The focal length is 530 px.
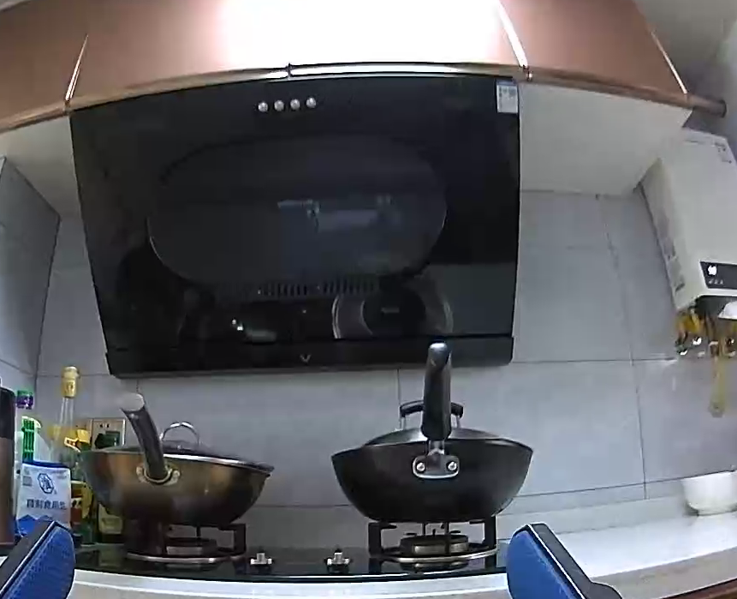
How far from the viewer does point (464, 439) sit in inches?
26.14

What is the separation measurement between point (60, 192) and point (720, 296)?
1668 millimetres

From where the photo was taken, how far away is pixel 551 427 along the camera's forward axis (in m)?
1.12

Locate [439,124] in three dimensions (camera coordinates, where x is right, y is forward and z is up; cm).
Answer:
(13.9, 95.4, 32.9)

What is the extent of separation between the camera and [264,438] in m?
1.09

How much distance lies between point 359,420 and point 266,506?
0.27 metres

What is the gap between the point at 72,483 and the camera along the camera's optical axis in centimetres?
79.8

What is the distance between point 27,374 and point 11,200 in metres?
0.42

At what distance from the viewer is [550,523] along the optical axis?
1040mm

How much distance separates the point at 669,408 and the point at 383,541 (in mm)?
822

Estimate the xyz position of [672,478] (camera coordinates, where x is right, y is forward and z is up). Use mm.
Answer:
(759, 1083, -398)

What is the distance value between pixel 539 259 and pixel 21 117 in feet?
4.05

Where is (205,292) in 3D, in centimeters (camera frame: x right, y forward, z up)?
(-32.6, 103.1, 1.8)

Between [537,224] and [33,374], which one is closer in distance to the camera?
[33,374]

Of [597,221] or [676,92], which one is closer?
[676,92]

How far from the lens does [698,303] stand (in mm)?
1133

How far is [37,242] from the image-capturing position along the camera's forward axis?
1.14m

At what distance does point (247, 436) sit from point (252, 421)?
0.04m

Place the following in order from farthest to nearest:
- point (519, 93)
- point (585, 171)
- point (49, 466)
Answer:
point (585, 171)
point (519, 93)
point (49, 466)

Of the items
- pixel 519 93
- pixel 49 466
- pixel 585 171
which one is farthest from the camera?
pixel 585 171

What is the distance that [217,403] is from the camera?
1112 mm

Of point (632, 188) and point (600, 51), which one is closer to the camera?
point (600, 51)

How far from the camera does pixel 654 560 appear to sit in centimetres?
52.8
